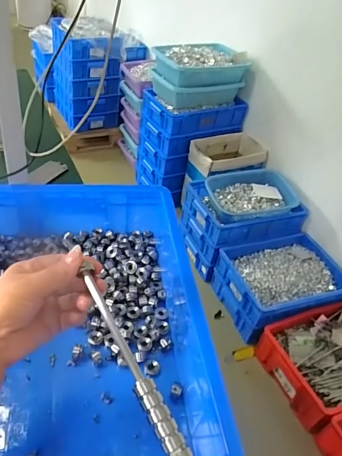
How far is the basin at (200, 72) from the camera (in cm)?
172.9
